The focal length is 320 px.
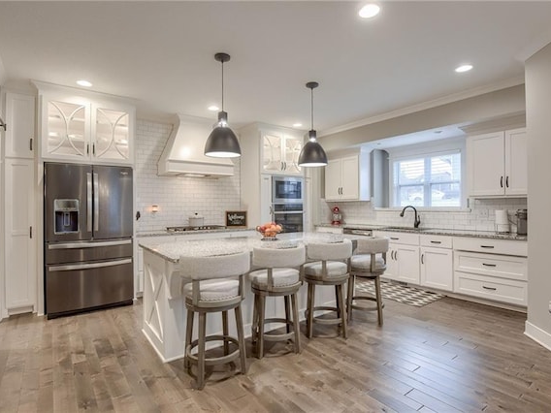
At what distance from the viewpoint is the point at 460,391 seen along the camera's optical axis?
2.20m

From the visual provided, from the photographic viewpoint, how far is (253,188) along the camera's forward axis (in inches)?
222

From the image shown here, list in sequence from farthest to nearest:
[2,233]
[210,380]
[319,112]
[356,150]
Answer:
[356,150] > [319,112] > [2,233] > [210,380]

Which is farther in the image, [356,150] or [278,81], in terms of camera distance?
[356,150]

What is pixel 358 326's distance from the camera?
3402 mm

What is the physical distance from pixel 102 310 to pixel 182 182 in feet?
7.69

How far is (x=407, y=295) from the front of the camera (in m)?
4.60

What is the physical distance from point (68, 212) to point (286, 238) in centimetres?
263

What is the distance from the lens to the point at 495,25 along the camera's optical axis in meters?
2.61

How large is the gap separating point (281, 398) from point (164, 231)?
141 inches

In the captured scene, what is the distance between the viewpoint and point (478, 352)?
2.78 metres

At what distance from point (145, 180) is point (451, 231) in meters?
4.80

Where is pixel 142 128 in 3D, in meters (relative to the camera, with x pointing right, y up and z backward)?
(-2.13, 1.25, -5.15)

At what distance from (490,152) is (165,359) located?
4.49 meters

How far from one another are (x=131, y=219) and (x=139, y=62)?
200 centimetres

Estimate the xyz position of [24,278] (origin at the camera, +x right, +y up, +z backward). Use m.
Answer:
(-3.01, -0.87, -3.88)

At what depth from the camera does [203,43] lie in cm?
284

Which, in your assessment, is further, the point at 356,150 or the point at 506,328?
the point at 356,150

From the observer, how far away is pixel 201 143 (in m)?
5.21

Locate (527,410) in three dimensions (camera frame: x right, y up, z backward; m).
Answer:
(1.55, -1.26, -1.98)

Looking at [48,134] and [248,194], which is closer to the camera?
[48,134]

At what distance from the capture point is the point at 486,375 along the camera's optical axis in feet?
7.87

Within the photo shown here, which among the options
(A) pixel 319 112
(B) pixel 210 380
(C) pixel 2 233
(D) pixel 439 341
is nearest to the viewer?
(B) pixel 210 380
